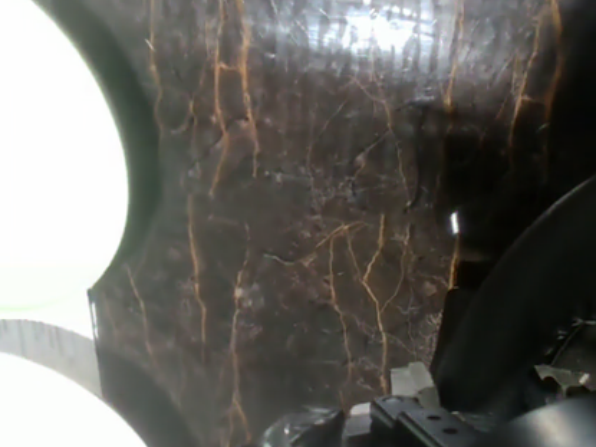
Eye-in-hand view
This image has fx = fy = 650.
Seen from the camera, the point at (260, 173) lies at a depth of 0.347 m.
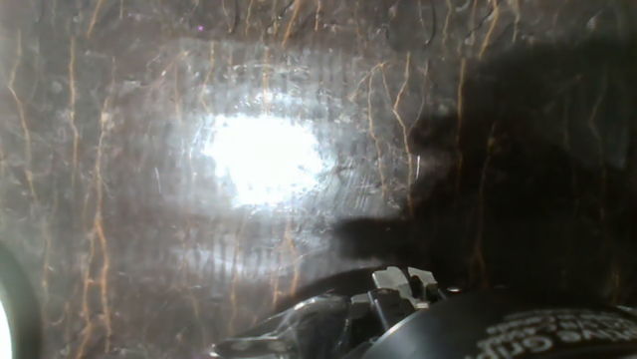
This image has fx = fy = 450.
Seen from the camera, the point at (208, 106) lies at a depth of 0.343 m.
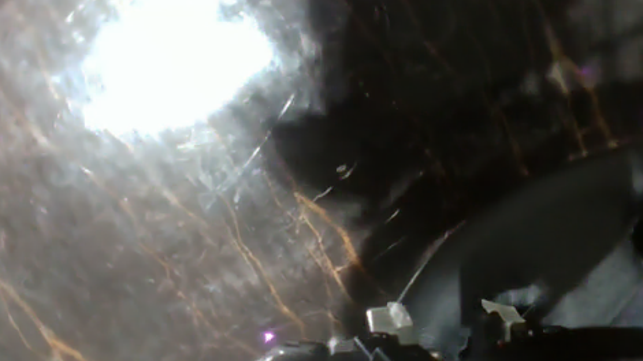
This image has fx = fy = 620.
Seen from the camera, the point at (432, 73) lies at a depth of 0.304 m.
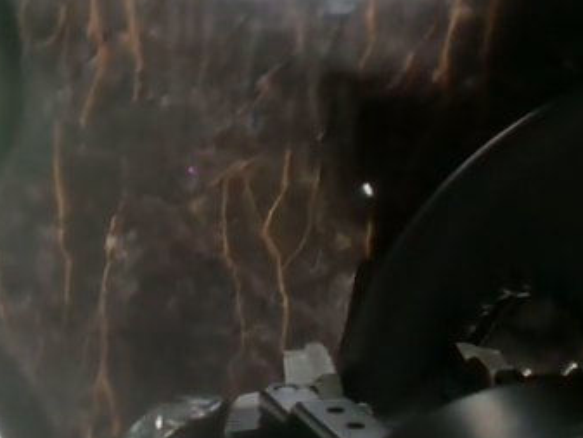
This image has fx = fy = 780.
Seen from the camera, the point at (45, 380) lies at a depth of 0.415 m.
